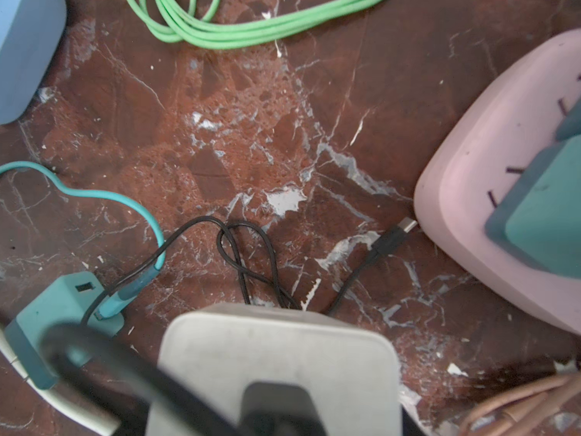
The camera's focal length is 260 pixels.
From the camera, how far is the pink power strip located at (484, 206) (cm)? Answer: It's roughly 11.4 cm from the lens.
How far is pixel (175, 211) from where the picture was taken (cm)? Answer: I'd say 15.1 cm.
Depth estimate for pixel (313, 62), please. Report lengths in cm. Answer: Its depth is about 14.8 cm.
Report the point-to-point distance between the pink power strip located at (484, 206) and pixel (212, 158). Report lengths in cm. Answer: It's about 13.3 cm.
Tell me the distance from the camera to pixel (348, 297). Report lengths in cm. Answer: Roughly 14.6 cm from the viewpoint.
